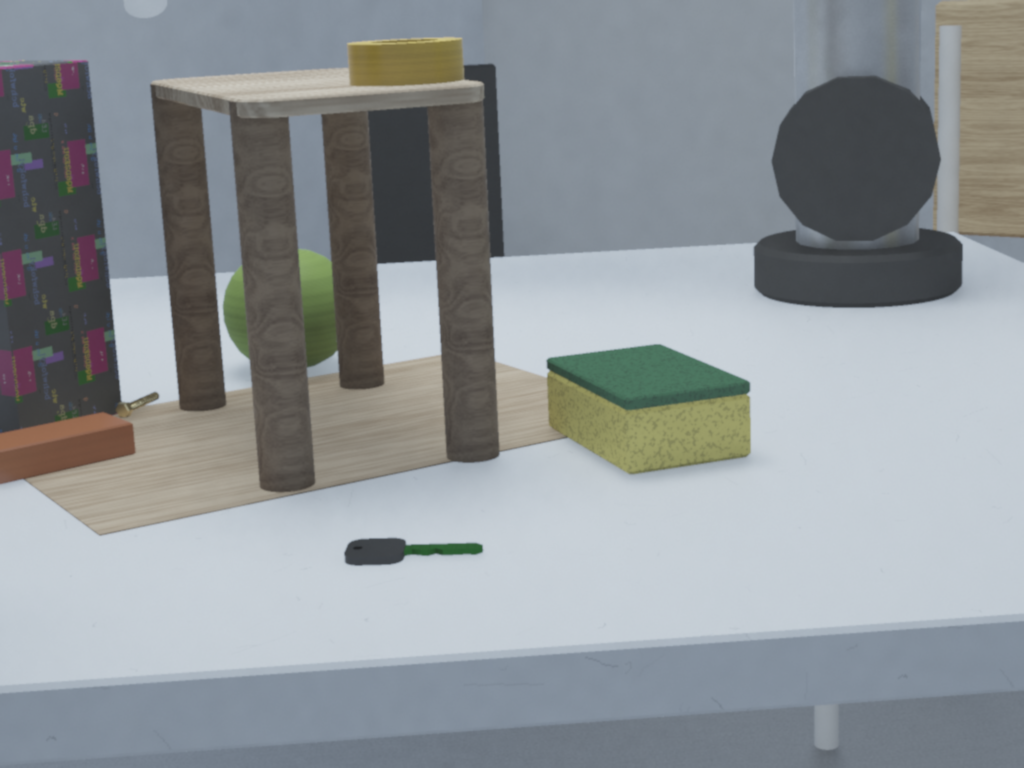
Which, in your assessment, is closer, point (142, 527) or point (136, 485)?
point (142, 527)

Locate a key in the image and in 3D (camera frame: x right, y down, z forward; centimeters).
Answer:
(399, 550), at (-4.5, 6.7, 70.0)

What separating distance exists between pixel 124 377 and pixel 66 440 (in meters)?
0.205

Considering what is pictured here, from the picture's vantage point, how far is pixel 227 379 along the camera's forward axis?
1031mm

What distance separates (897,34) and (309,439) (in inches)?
21.68

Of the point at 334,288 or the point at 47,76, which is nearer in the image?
the point at 47,76

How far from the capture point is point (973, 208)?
2.224 m

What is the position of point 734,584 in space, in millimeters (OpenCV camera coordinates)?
(84, 75, 656)

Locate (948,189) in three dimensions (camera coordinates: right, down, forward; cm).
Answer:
(55.6, -24.8, 222.4)

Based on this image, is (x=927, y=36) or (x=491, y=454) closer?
(x=491, y=454)

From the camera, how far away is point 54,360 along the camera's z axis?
914mm

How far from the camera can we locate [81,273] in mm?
924

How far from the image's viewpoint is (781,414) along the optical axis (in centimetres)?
89.6

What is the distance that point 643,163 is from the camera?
15.636 ft

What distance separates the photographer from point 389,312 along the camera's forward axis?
1214 millimetres

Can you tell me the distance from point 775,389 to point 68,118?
0.402m

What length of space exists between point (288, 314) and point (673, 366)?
0.628 ft

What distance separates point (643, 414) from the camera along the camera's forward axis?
31.20 inches
